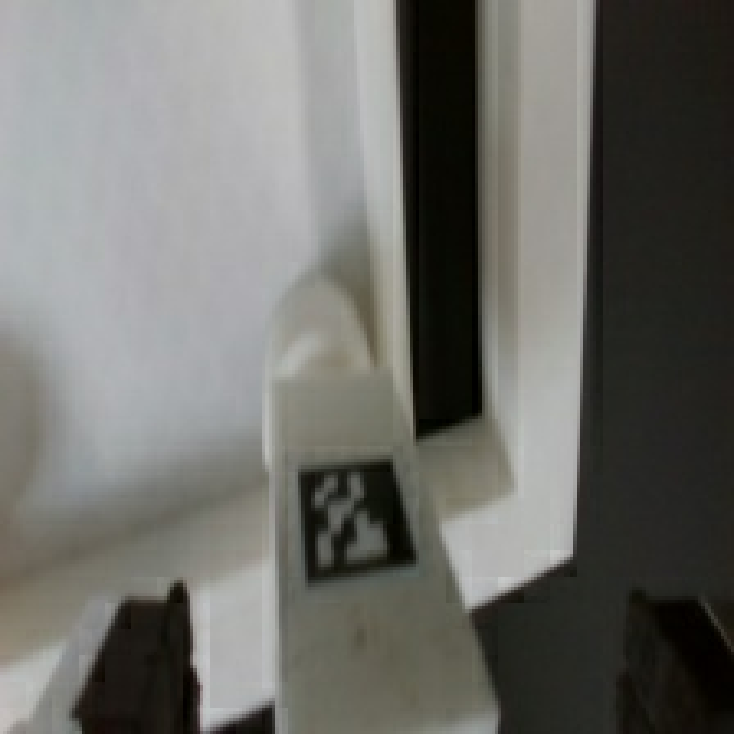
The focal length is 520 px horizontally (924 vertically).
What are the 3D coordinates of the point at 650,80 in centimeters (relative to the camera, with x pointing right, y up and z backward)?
(9.2, 5.2, -17.1)

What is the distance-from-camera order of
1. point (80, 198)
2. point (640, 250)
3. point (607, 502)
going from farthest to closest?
point (607, 502)
point (640, 250)
point (80, 198)

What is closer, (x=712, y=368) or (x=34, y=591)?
(x=34, y=591)

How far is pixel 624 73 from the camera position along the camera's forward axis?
0.555 feet

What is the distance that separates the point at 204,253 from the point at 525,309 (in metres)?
0.094

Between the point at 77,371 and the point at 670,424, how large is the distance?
0.211 metres

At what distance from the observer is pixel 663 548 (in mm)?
219

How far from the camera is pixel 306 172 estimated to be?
154mm

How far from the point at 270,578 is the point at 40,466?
72mm

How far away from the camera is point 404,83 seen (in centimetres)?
15.7

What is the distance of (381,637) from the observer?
0.083 m

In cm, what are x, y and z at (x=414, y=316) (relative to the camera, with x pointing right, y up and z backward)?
(1.4, 0.9, -17.5)

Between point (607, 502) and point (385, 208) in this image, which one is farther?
point (607, 502)

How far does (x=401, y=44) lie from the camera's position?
154mm

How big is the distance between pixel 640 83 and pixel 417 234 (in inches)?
3.10

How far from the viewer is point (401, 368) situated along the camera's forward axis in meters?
0.148

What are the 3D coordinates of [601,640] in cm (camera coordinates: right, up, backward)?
(9.8, -6.7, -22.3)

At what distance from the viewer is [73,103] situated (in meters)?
0.138

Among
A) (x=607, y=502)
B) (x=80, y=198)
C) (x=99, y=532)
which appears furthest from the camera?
(x=607, y=502)

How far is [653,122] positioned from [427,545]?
0.133 m

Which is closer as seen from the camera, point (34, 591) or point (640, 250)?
point (34, 591)

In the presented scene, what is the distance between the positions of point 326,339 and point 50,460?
8.6 cm

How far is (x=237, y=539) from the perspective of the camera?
158 millimetres
